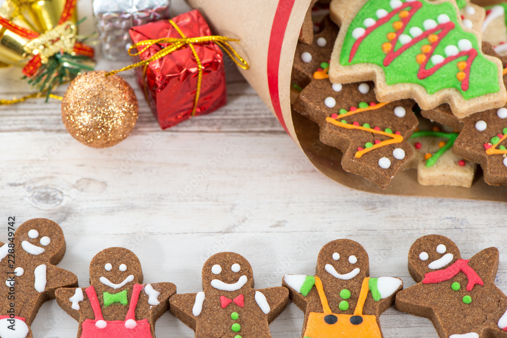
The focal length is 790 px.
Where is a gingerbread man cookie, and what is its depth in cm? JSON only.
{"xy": [116, 298], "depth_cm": 34.1}
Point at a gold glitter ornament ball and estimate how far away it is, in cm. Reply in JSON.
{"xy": [99, 109], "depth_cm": 37.0}
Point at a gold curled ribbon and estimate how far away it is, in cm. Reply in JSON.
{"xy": [181, 45], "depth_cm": 37.8}
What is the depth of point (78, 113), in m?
0.37
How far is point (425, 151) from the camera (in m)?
0.39
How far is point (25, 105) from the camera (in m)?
0.41
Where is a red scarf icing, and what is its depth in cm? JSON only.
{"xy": [453, 273], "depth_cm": 34.8}
